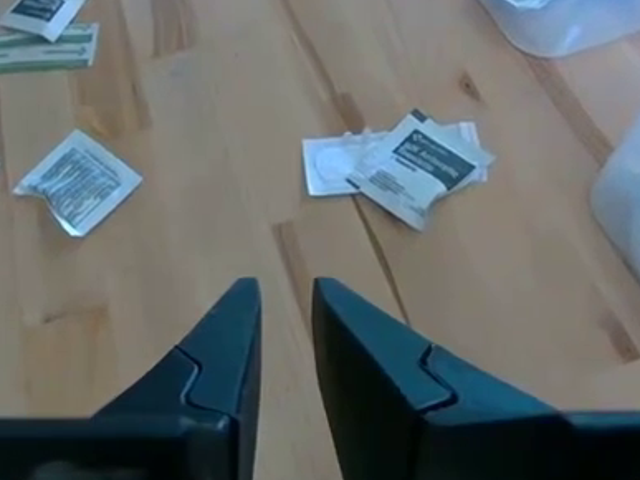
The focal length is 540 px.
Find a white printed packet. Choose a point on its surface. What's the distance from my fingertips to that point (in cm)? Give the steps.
Where the fingertips would meet: at (297, 307), depth ≈ 10.9 cm
White printed packet: at (85, 182), depth ≈ 29.2 cm
Ahead = object depth - fingertip depth = 29.2 - 10.9 = 18.3 cm
Right of the fingertips ≈ -9.7 cm
Down from the fingertips ≈ -3.6 cm
Distance = sqrt(ahead^2 + right^2 + down^2) = sqrt(18.3^2 + (-9.7)^2 + (-3.6)^2) = 21.0 cm
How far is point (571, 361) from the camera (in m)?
0.23
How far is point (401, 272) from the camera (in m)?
0.25
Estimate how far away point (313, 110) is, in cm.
29.7
